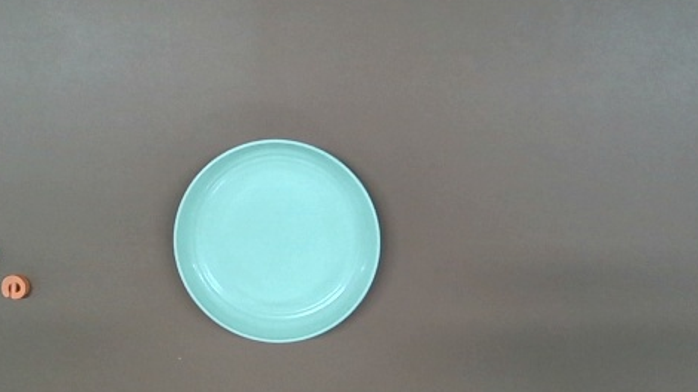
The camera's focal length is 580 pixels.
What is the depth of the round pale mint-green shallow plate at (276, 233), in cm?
56.0
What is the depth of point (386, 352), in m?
0.59
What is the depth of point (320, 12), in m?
0.54
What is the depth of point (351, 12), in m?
0.54
